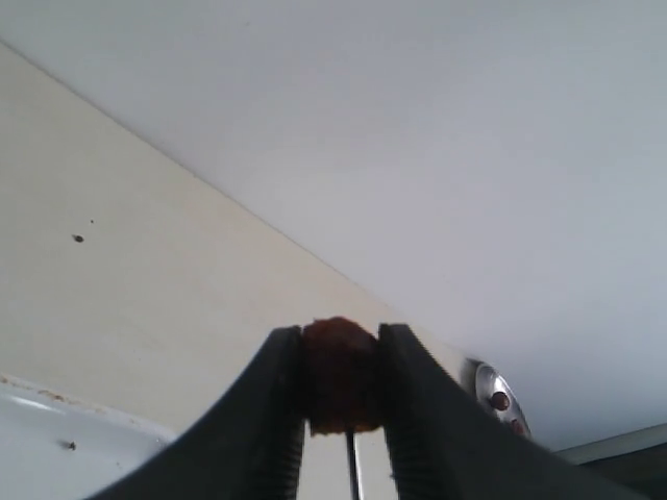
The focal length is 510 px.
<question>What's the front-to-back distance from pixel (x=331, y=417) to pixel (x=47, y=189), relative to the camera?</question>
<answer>approx. 19.7 centimetres</answer>
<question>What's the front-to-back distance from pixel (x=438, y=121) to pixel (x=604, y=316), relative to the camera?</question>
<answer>approx. 30.5 centimetres</answer>
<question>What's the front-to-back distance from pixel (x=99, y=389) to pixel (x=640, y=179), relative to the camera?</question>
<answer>approx. 21.0 centimetres</answer>
